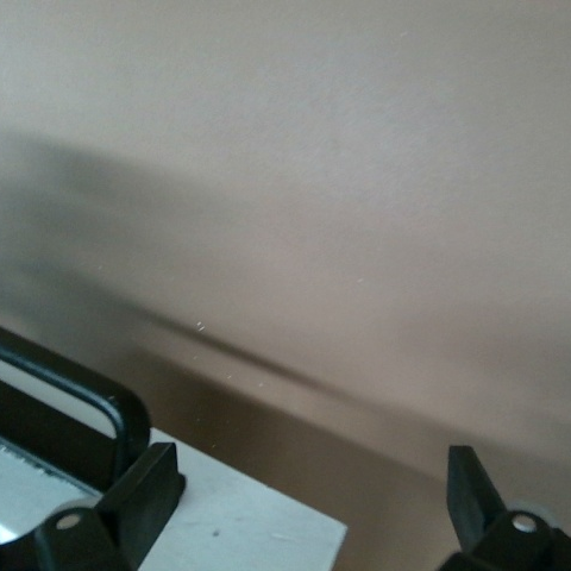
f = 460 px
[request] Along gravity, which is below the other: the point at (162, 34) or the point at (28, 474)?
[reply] The point at (162, 34).
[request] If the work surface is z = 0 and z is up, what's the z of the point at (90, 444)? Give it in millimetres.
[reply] 141 millimeters.
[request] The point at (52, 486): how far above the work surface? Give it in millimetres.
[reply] 149 millimeters.
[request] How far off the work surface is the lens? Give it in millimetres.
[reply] 285 millimeters.
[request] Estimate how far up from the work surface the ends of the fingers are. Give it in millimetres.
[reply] 138 millimeters.
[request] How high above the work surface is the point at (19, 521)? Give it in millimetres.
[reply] 163 millimeters.
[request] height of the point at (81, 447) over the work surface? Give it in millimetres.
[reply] 143 millimeters.
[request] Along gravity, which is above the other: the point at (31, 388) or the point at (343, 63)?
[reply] The point at (31, 388).
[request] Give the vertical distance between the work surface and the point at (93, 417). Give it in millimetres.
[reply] 138 millimeters.
